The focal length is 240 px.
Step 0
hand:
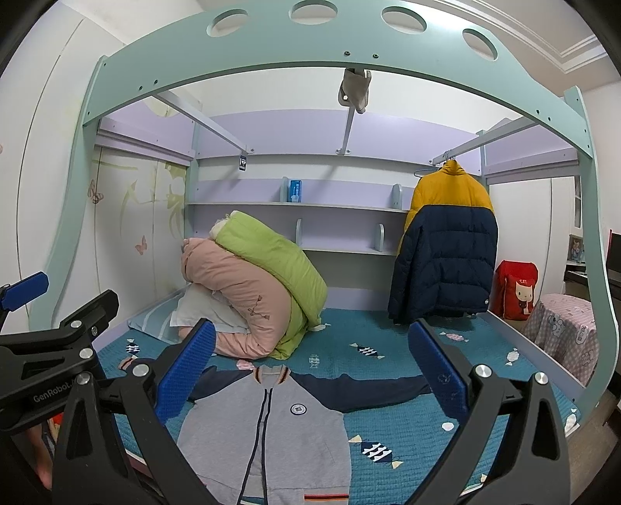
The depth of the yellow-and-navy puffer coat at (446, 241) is 1.004 m.
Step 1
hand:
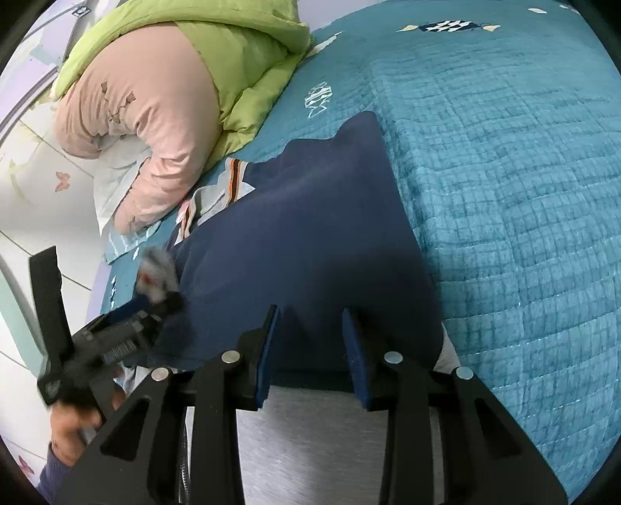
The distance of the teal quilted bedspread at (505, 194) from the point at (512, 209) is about 0.011 m.
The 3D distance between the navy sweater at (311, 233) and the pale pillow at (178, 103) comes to 0.306 m.
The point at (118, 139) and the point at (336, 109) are 0.450 m apart.
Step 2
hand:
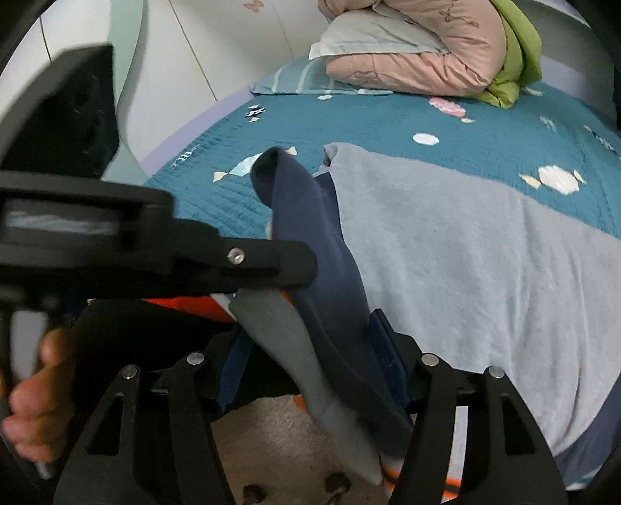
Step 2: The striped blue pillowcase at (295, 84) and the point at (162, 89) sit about 0.400 m from each other.
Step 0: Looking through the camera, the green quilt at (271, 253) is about 1.004 m away.
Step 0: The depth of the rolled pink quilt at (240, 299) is 0.869 m.
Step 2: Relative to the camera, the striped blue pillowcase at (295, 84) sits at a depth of 0.600 m.
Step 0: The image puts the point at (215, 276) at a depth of 0.888 m.
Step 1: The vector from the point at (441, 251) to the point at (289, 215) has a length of 0.105 m.
